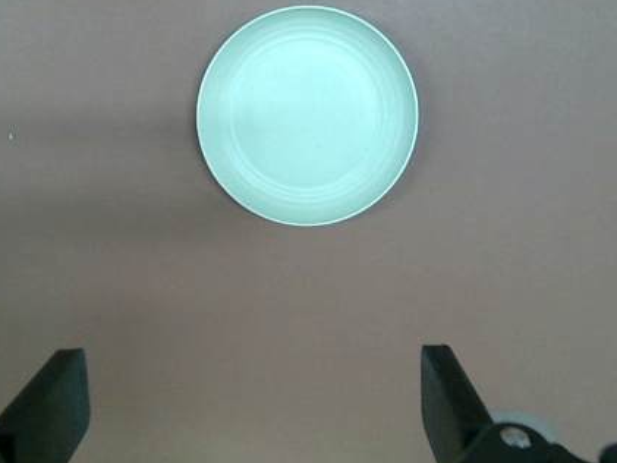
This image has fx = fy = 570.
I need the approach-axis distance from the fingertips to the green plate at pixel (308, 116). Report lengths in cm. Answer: Approximately 43.3 cm.
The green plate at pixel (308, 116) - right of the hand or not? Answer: Yes.
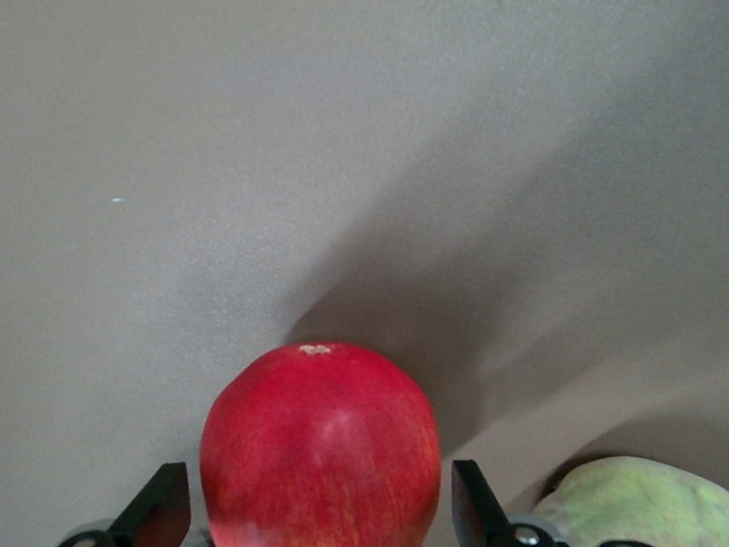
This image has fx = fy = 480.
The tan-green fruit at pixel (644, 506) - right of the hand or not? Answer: Yes.
